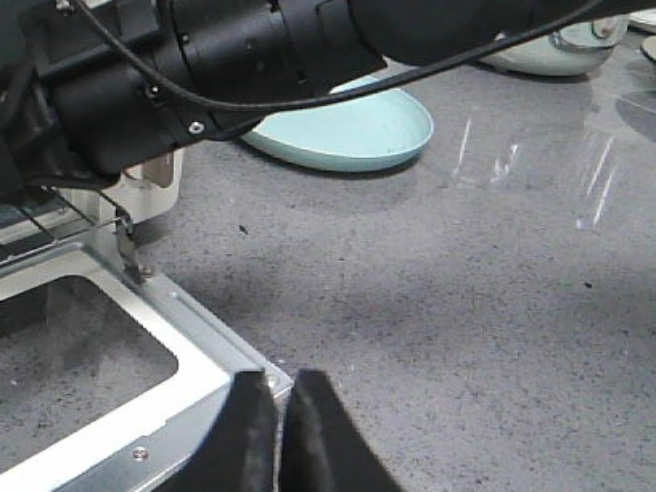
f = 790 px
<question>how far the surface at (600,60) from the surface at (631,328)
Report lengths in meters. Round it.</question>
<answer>0.48 m</answer>
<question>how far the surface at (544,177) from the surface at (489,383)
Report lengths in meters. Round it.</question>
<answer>0.28 m</answer>
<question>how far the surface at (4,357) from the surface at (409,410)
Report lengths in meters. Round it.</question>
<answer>0.21 m</answer>
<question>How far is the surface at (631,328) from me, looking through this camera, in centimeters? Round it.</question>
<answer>52 cm</answer>
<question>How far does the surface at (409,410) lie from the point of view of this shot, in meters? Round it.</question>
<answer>0.43 m</answer>
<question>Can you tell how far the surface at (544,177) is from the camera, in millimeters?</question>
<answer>688 mm</answer>
